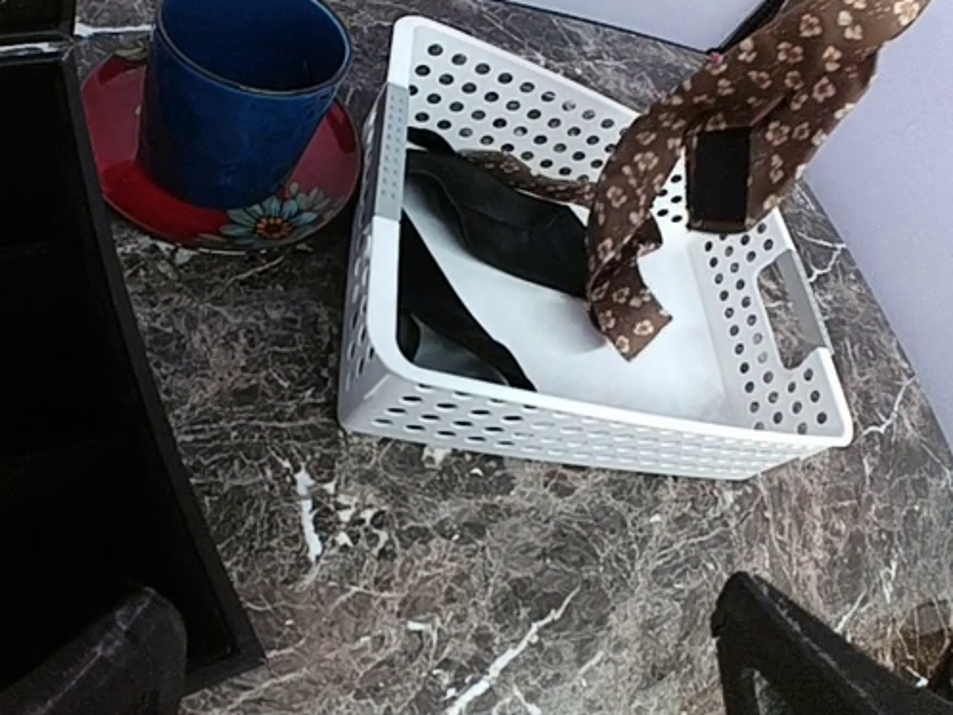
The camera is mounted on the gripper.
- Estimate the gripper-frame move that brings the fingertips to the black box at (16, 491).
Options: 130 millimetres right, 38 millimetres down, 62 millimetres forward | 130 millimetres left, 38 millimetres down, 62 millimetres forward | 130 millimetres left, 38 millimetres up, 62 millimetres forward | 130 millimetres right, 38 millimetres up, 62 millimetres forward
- 130 millimetres left, 38 millimetres down, 62 millimetres forward
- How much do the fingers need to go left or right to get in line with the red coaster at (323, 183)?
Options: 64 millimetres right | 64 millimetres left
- 64 millimetres left
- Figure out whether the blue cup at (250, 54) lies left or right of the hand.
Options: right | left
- left
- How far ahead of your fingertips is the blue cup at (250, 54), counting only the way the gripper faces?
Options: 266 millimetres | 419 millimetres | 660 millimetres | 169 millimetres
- 266 millimetres
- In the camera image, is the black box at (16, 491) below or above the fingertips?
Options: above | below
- above
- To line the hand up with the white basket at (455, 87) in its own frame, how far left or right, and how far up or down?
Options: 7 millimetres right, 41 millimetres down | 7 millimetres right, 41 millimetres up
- 7 millimetres right, 41 millimetres up
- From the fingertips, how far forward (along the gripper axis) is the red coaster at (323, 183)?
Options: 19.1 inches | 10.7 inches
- 10.7 inches
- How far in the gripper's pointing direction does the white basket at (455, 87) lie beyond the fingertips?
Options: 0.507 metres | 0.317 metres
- 0.317 metres
